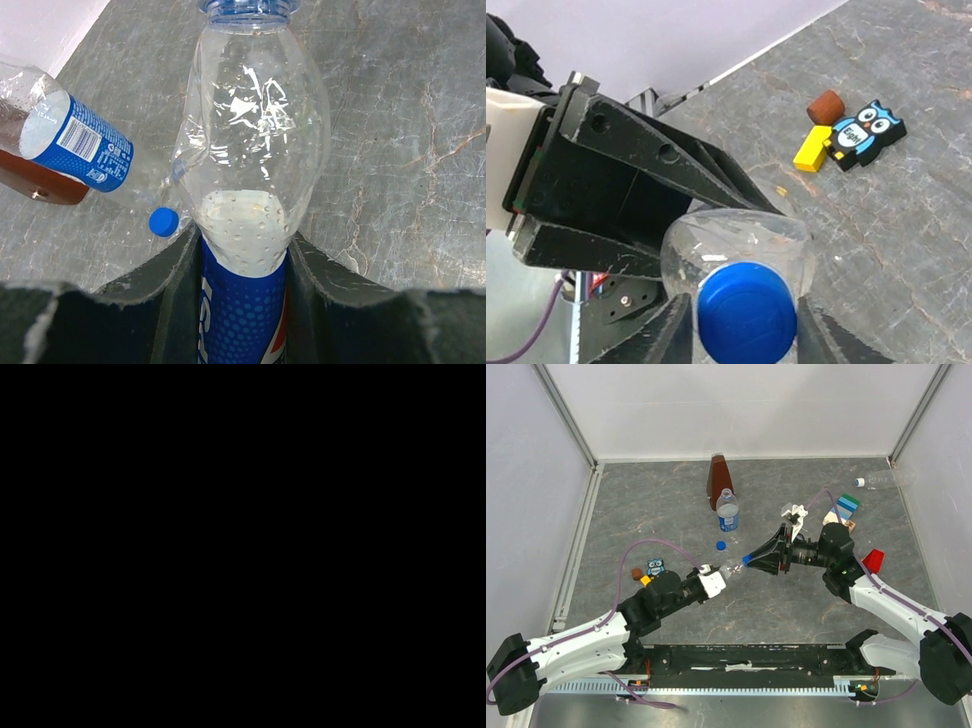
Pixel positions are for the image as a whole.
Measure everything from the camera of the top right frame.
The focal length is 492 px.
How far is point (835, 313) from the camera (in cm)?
39.1
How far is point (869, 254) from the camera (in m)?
0.41
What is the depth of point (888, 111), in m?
0.46
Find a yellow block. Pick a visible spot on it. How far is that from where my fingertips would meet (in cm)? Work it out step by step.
Where the fingertips would meet: pixel (744, 301), depth ≈ 15.0 cm
Yellow block: pixel (812, 149), depth ≈ 49.0 cm
Ahead = object depth − fingertip depth = 49.0 − 15.0 = 34.0 cm
Right of the fingertips ≈ 6.5 cm
Down from the fingertips ≈ -11.4 cm
Straight-line distance = √(ahead² + right² + down²) = √(34.0² + 6.5² + (-11.4)²) = 36.4 cm
